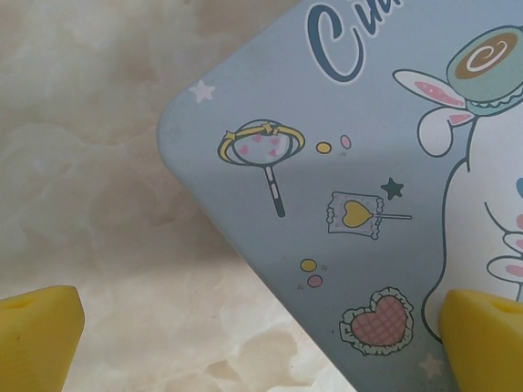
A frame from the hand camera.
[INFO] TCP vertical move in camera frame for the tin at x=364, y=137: up
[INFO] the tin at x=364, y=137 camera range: 0.10 meters
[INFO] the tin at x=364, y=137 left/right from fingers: right: 0.03 meters
